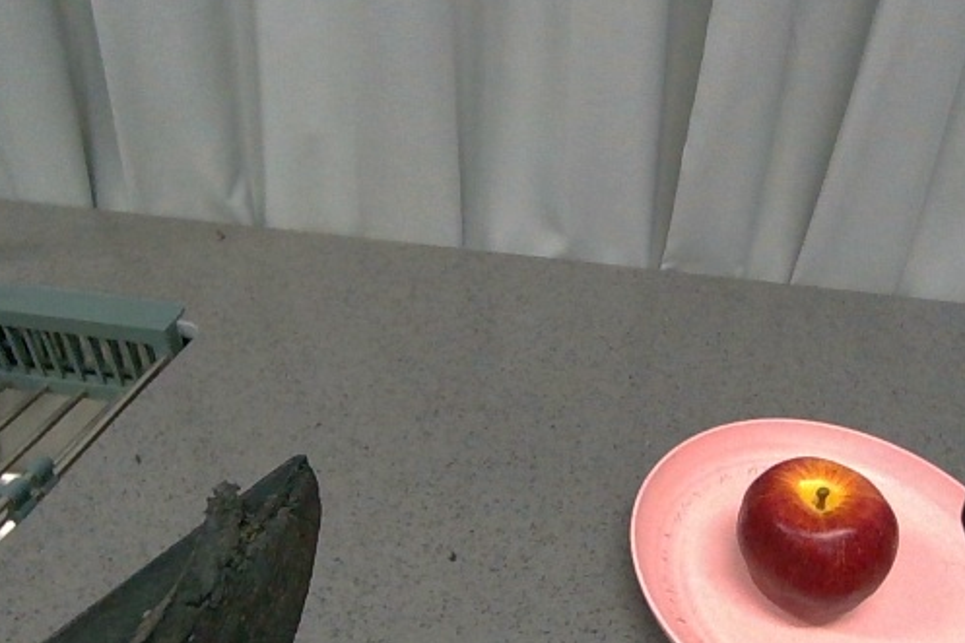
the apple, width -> 80 millimeters.
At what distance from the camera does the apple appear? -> 385 millimeters.
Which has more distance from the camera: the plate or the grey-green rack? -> The grey-green rack.
